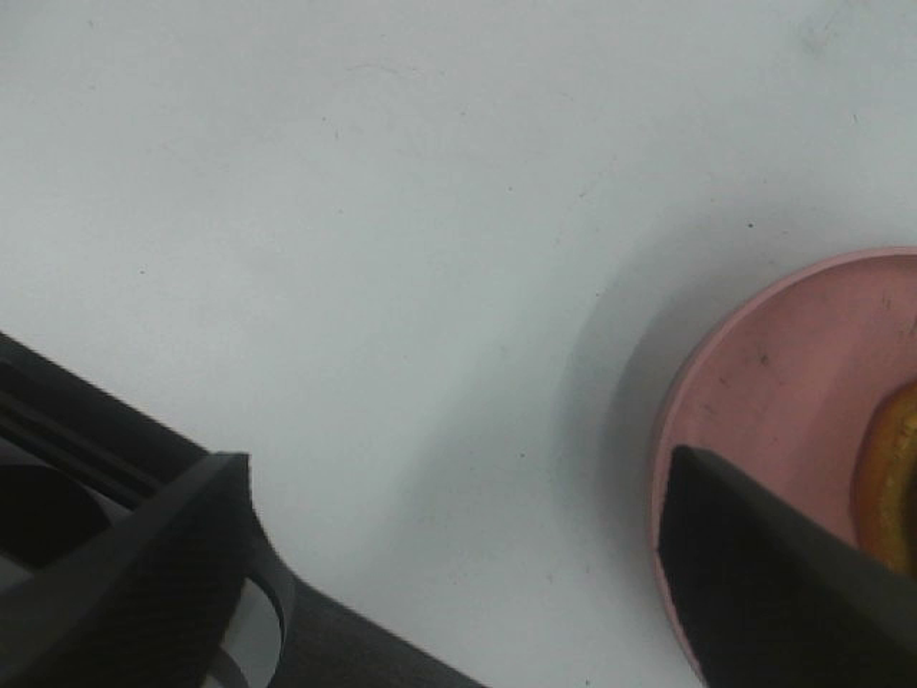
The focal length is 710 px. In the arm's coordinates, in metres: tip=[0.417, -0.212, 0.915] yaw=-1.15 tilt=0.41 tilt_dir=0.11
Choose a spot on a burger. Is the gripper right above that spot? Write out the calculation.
Burger: pixel (890, 475)
Going straight down, the gripper lands at: (394, 404)
Offset right in the image ≈ 0.183 m
Offset up in the image ≈ -0.024 m
Image right, in the arm's axes = (cos(yaw), sin(yaw)) = (cos(-1.15), sin(-1.15)) = (0.408, -0.913)
Image up, in the arm's axes = (-sin(yaw), cos(yaw)) = (0.913, 0.408)
Move = offset right × image right + offset up × image up = 0.183 × (0.408, -0.913) + (-0.024) × (0.913, 0.408) = (0.053, -0.177) m
Target = tip + move = (0.417, -0.212) + (0.053, -0.177) = (0.470, -0.389) m
Distance to move = √(0.053² + (-0.177)²) = 0.185 m
Lined up (within 0.02 m)? 0.185 ≥ 0.02, so no
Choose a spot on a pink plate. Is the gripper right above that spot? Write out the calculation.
Pink plate: pixel (758, 389)
Going straight down, the gripper lands at: (394, 404)
Offset right in the image ≈ 0.147 m
Offset up in the image ≈ 0.006 m
Image right, in the arm's axes = (cos(yaw), sin(yaw)) = (cos(-1.15), sin(-1.15)) = (0.408, -0.913)
Image up, in the arm's axes = (-sin(yaw), cos(yaw)) = (0.913, 0.408)
Move = offset right × image right + offset up × image up = 0.147 × (0.408, -0.913) + 0.006 × (0.913, 0.408) = (0.065, -0.132) m
Target = tip + move = (0.417, -0.212) + (0.065, -0.132) = (0.482, -0.344) m
Distance to move = √(0.065² + (-0.132)²) = 0.147 m
Lined up (within 0.02 m)? 0.147 ≥ 0.02, so no
